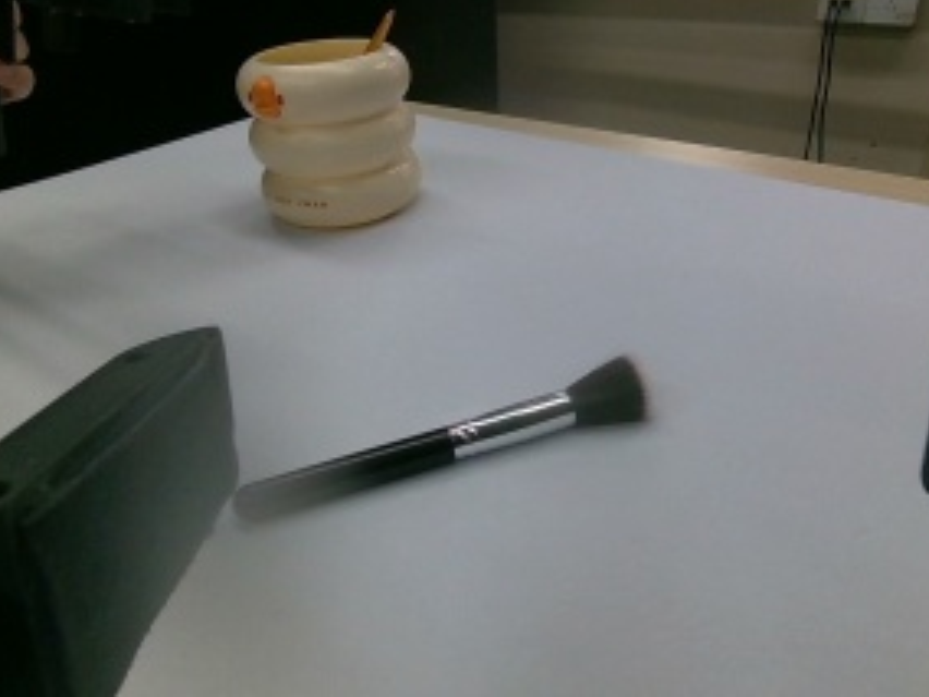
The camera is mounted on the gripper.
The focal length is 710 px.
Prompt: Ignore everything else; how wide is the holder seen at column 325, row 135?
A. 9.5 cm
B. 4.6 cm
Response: A

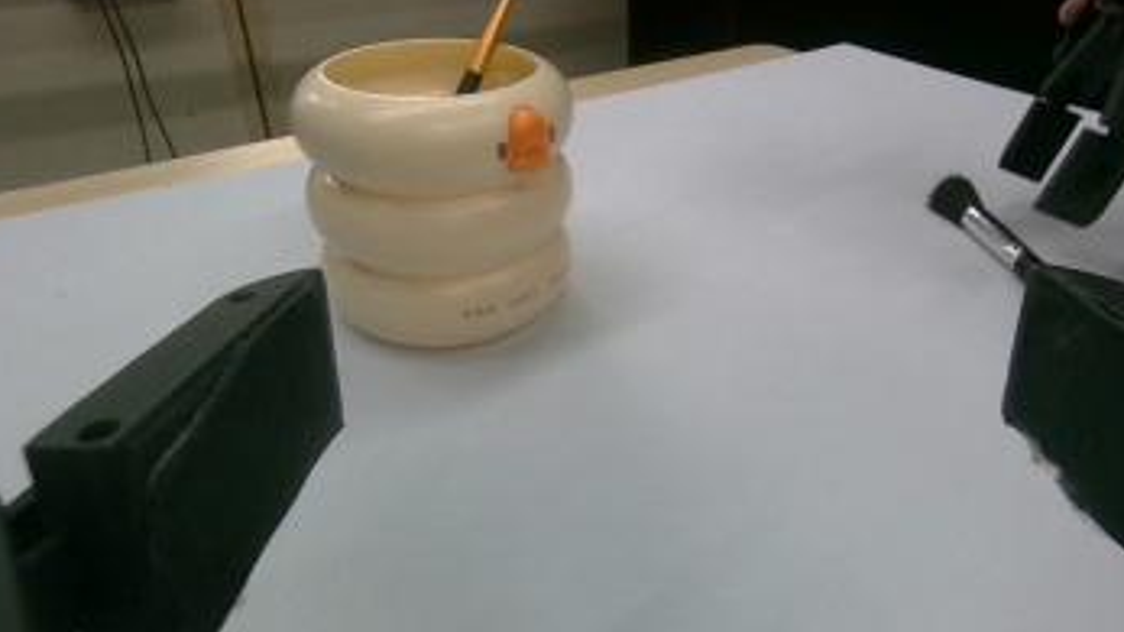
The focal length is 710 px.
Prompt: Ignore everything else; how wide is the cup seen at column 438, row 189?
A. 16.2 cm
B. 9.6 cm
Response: B

